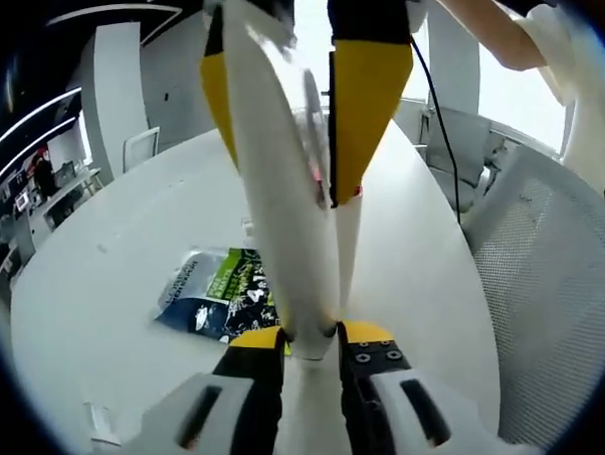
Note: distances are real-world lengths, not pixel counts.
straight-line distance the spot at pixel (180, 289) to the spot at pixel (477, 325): 31 centimetres
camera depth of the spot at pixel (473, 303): 16 centimetres
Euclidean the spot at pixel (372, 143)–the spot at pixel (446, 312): 19 centimetres
